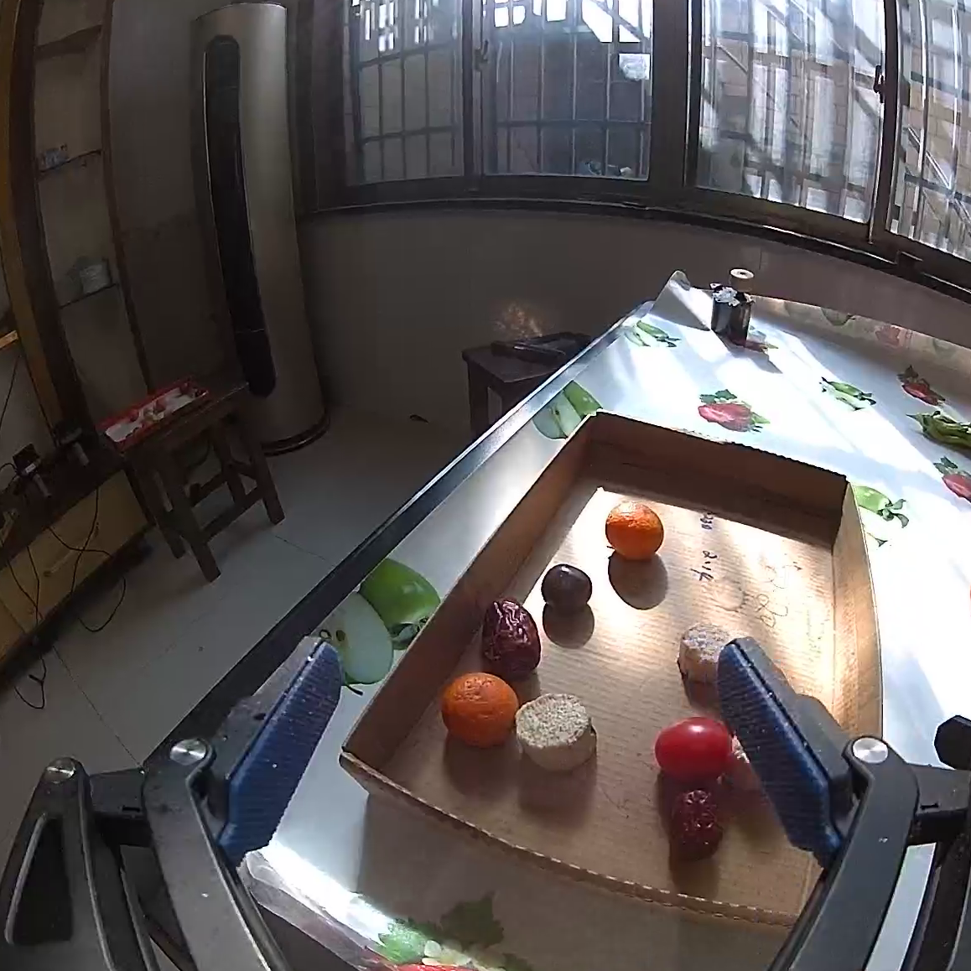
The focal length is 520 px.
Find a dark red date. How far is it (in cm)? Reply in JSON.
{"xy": [511, 647], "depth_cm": 23.0}
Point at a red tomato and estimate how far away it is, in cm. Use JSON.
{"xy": [693, 750], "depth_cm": 18.3}
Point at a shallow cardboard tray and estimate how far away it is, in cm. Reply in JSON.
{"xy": [763, 553], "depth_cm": 31.1}
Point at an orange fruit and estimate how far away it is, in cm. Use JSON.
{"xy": [479, 708], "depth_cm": 20.2}
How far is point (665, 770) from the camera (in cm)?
18.8
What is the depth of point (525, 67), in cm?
124.7
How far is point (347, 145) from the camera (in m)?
1.611
